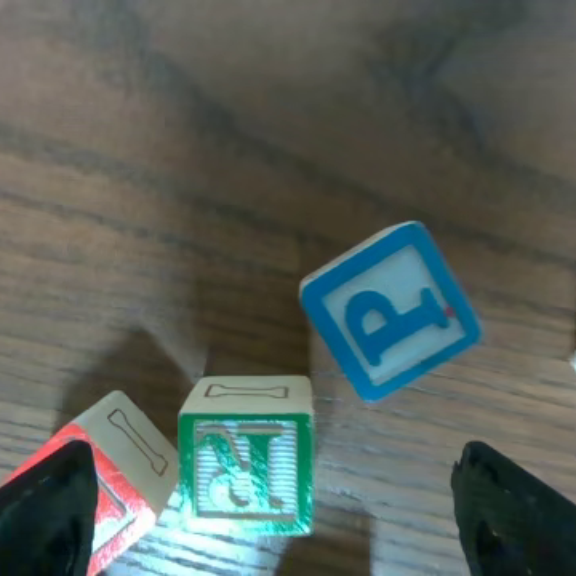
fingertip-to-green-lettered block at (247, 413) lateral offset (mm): left 4
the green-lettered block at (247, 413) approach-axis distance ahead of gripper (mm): 20
